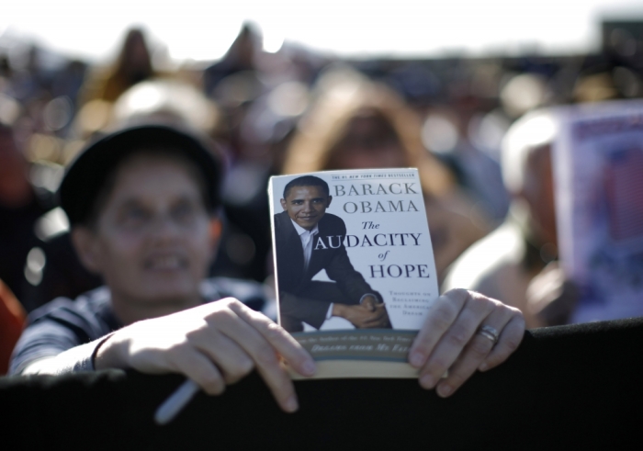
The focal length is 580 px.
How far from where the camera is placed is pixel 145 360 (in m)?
0.87

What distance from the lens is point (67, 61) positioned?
33.4 feet

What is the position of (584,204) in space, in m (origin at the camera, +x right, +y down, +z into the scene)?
(0.75, -0.06, 1.67)

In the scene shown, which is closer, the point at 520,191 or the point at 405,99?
the point at 520,191

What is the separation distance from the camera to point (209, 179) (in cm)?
201

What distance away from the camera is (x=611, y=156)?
5.50 feet

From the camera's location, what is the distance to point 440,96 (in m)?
9.27

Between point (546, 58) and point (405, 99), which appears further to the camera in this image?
point (546, 58)

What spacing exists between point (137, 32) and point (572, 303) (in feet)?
12.9

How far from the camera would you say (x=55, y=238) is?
273 centimetres

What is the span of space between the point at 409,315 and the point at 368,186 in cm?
23

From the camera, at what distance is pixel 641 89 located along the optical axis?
418 cm

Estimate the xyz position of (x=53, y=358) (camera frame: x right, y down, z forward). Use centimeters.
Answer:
(-53, 26, 115)

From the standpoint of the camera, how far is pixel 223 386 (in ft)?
2.81

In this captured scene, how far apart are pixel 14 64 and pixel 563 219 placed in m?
9.90

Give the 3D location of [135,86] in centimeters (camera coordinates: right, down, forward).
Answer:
(-126, -94, 394)

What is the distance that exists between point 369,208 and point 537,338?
36 cm

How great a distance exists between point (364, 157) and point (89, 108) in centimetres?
236

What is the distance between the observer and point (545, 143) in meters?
2.12

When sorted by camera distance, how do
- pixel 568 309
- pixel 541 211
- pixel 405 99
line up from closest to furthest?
pixel 568 309, pixel 541 211, pixel 405 99

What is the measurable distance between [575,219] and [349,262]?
1.01 metres

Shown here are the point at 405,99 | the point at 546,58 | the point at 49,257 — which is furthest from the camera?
the point at 546,58

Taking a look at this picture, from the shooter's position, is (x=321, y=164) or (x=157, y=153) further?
(x=321, y=164)
